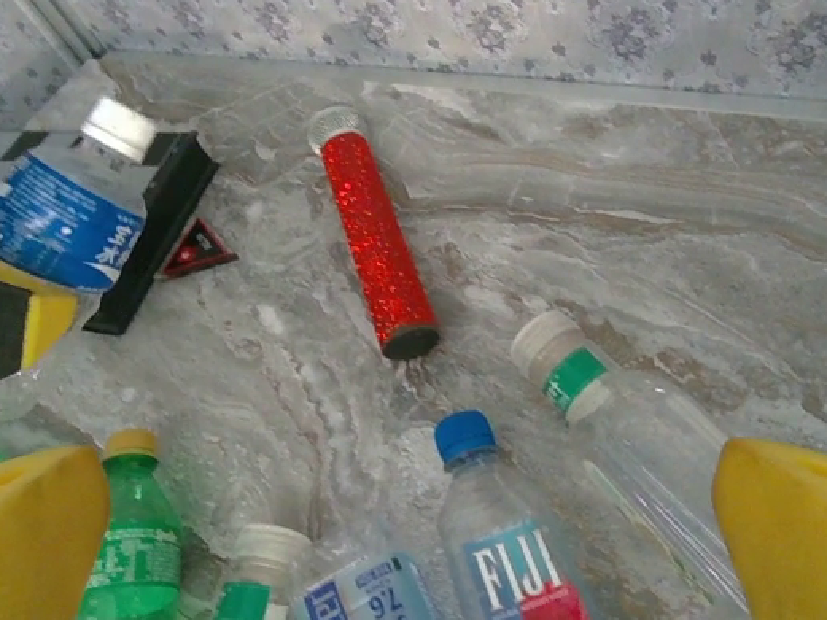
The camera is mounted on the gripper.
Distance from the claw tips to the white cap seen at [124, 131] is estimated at 0.270 m.
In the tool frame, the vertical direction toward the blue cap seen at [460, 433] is down.
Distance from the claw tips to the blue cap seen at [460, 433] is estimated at 0.239 m.
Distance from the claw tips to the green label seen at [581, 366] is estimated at 0.245 m.
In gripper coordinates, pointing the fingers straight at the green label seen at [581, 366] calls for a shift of 0.091 m to the right and 0.124 m down.
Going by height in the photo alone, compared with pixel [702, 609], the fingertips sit higher.
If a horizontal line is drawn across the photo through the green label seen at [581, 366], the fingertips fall below it.
